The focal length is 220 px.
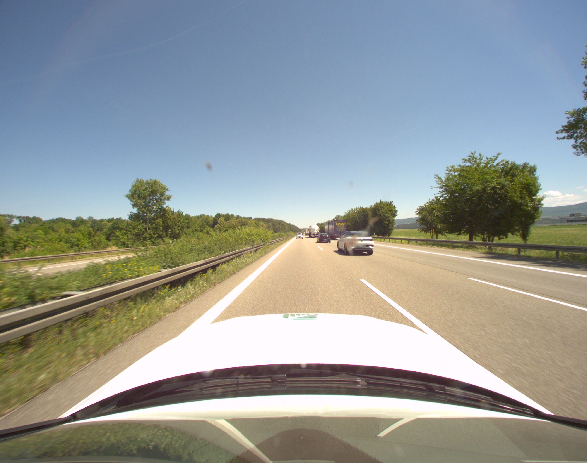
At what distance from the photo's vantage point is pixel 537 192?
18.3m

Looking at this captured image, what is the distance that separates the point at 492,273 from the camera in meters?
7.78

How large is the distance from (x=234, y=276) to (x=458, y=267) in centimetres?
901

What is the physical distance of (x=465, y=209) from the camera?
22801 millimetres

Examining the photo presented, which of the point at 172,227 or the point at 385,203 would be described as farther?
the point at 385,203

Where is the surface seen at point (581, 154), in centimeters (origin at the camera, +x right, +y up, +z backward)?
(1624, 428, -1258)

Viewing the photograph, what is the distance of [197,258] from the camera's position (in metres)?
6.66

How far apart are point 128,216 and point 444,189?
47.6m

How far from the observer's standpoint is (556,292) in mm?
5271

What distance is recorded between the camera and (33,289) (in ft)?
9.80

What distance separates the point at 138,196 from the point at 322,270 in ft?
129

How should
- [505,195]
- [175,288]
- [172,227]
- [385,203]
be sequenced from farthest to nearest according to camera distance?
[385,203], [172,227], [505,195], [175,288]

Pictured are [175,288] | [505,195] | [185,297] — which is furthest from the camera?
[505,195]

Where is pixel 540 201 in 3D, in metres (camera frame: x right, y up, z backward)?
(20.07, 2.31, -18.15)

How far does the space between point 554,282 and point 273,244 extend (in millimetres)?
20424

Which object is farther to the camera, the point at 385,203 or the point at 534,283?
the point at 385,203

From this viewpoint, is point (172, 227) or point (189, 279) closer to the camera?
point (189, 279)

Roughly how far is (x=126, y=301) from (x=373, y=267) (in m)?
8.22

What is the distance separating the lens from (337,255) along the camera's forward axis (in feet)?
47.0

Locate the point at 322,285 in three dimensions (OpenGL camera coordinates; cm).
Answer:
(72, -156, -624)

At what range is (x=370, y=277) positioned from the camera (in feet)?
23.4

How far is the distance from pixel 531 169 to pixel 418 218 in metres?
15.3

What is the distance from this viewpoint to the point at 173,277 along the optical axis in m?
5.34
